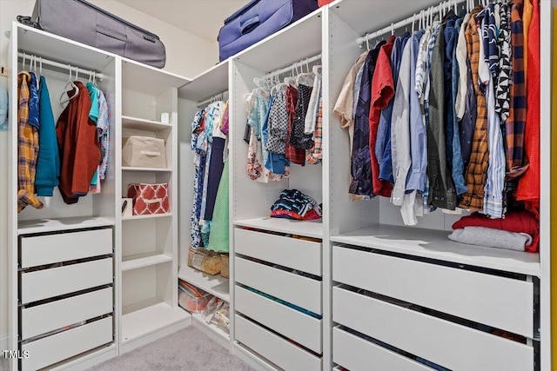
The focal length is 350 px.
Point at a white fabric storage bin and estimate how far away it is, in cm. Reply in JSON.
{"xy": [144, 152], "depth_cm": 245.1}
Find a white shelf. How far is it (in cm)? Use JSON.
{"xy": [440, 248], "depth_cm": 145.9}
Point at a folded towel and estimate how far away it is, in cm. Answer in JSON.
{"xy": [492, 238], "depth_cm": 144.8}
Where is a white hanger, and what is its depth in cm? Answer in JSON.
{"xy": [68, 86], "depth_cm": 232.2}
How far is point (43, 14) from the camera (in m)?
1.932
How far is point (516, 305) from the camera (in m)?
1.241
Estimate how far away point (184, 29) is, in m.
3.010
